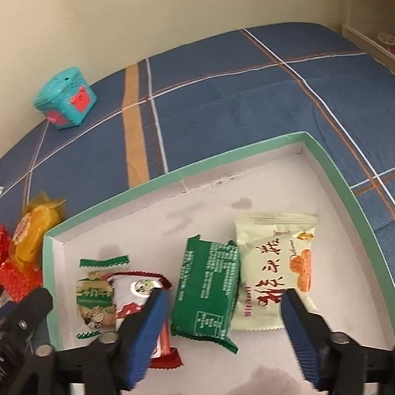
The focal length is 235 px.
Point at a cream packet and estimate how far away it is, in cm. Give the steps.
Position in the image: (275, 263)
Opposite edges: (240, 271), (312, 272)
Span in the image = √((312 − 240)² + (272 − 271)²) = 72 px
Actual span ≈ 5.2 cm
Distance = focal length × actual span / span in the image = 235 × 5.2 / 72 = 17.0 cm
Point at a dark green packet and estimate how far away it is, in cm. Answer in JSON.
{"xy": [208, 289], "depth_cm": 15.8}
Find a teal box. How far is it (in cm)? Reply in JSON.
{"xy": [65, 93], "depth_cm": 25.3}
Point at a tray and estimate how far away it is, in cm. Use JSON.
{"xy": [348, 196], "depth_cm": 16.6}
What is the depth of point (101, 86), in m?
0.34
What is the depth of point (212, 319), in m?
0.15
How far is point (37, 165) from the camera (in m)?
0.29
